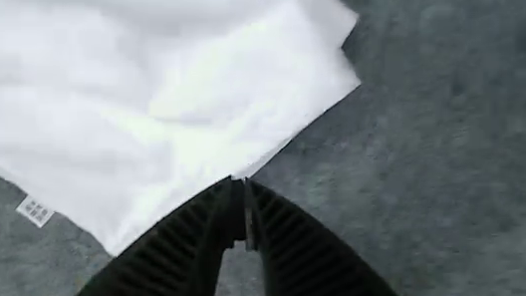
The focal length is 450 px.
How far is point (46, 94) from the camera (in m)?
0.207
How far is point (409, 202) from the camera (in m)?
0.237
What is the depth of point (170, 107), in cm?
21.2
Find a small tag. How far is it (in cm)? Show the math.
Pixel: (31, 208)
Endpoints: (22, 202), (48, 220)
Size in pixels = √((48 - 22)² + (220 - 202)²) = 32 px
True size ≈ 1.5 cm
Depth = focal length · true size / size in pixels = 450 · 1.5 / 32 = 21.1 cm
